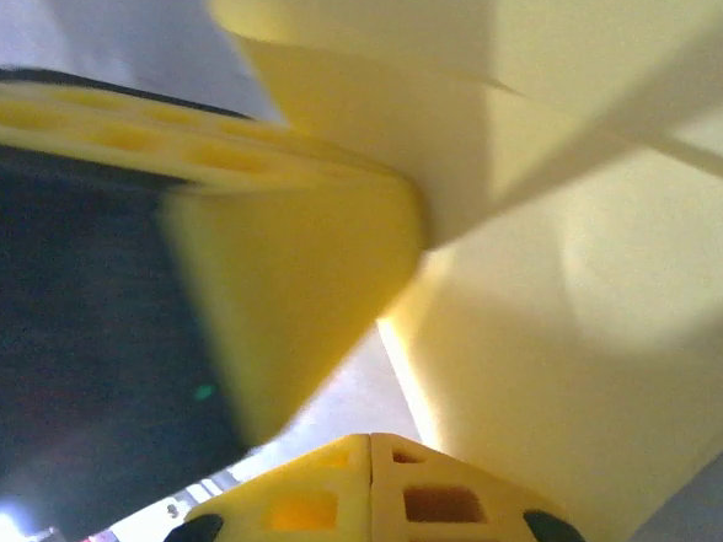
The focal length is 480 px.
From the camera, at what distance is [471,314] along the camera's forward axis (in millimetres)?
79

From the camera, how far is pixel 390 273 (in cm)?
6.9

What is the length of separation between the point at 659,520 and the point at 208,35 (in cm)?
11.7

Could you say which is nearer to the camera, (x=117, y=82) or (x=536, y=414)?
(x=536, y=414)

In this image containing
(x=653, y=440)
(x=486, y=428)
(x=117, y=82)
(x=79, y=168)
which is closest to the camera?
(x=79, y=168)

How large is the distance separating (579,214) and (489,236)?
0.013m

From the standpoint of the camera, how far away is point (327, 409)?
0.125 m

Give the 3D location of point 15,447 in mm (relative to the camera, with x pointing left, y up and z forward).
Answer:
(39, -20, 54)

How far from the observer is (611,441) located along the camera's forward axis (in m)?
0.070

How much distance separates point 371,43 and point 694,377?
63mm

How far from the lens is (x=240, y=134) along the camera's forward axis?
7.5cm

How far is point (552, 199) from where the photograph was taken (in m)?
0.062

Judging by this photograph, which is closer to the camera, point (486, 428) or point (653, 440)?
point (653, 440)

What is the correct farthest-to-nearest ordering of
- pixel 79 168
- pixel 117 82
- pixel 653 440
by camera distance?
pixel 117 82 > pixel 653 440 > pixel 79 168

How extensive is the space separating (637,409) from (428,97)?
2.06 inches

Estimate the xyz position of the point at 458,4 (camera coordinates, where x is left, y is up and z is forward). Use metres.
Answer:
(-0.012, 0.034, 0.061)

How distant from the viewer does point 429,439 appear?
99 mm

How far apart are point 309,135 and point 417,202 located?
2.7cm

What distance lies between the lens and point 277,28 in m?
0.085

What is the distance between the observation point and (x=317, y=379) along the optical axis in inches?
2.40

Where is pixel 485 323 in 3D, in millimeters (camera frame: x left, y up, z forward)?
(-20, -9, 78)

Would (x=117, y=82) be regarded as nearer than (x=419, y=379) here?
No

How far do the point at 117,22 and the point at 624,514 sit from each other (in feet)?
0.499
